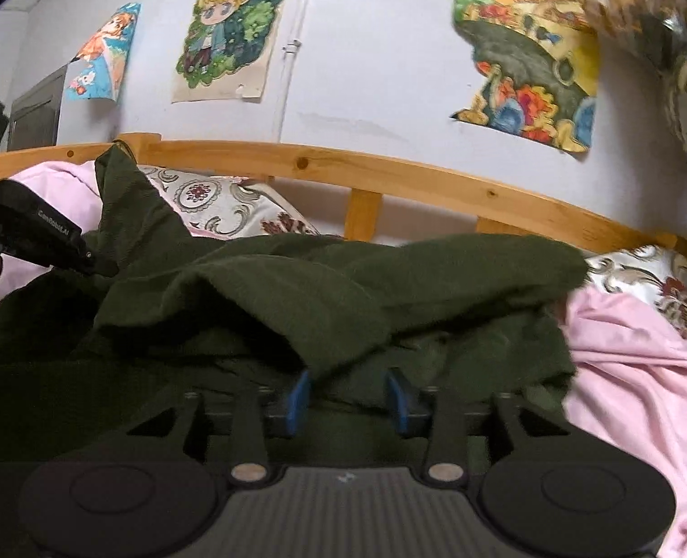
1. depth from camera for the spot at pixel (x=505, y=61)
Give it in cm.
It's 41.3 centimeters away.
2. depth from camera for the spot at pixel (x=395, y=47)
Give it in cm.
It's 46.8 centimeters away.
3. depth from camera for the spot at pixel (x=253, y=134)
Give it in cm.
It's 59.4 centimeters away.
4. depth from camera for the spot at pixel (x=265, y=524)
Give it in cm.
It's 3.9 centimeters away.
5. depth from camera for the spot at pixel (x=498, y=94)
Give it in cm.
It's 43.9 centimeters away.
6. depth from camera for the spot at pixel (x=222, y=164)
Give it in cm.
It's 55.0 centimeters away.
